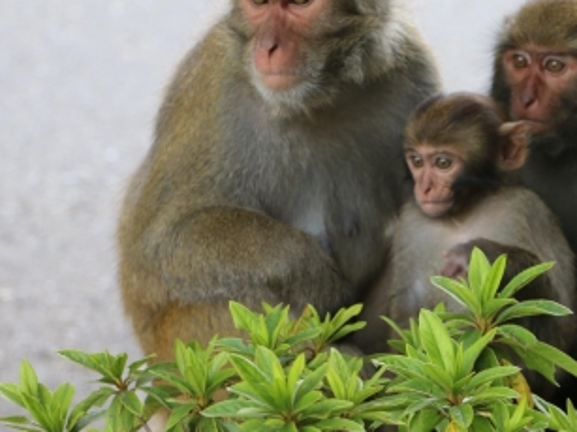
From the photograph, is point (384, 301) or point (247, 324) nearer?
point (247, 324)

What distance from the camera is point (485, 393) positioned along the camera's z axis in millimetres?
4282

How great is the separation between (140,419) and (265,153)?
217 centimetres

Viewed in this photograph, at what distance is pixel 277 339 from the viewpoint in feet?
15.9

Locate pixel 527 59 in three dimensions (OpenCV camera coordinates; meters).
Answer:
(0.59, -0.39, 7.09)

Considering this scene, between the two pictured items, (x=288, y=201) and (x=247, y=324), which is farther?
(x=288, y=201)

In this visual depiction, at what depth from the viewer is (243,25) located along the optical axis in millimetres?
6740

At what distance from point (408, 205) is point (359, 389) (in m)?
2.58

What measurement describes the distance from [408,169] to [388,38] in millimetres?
331

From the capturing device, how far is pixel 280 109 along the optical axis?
663cm

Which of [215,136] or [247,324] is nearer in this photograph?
[247,324]

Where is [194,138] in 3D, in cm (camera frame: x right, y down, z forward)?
(-23, -19, 711)

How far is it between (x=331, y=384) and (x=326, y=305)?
244 centimetres

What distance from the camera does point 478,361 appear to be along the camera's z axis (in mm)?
4734

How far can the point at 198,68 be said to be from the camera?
286 inches

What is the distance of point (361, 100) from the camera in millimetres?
7124

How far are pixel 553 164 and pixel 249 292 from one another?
0.97 meters

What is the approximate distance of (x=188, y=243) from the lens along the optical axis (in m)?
6.89

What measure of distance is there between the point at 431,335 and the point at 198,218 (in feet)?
8.45

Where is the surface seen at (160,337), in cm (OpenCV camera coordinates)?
(-32, 30, 716)

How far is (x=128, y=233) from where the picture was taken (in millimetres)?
7354
